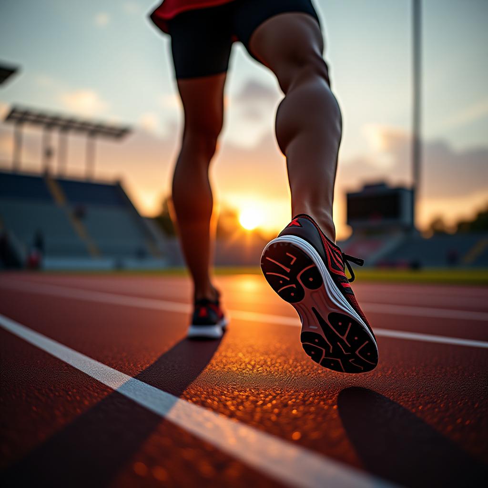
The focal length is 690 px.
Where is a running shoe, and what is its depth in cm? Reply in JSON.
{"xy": [321, 296], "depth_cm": 111.1}
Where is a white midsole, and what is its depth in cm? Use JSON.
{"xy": [325, 277], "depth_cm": 111.9}
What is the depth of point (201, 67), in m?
1.65
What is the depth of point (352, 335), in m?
1.12
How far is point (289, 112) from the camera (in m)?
1.33
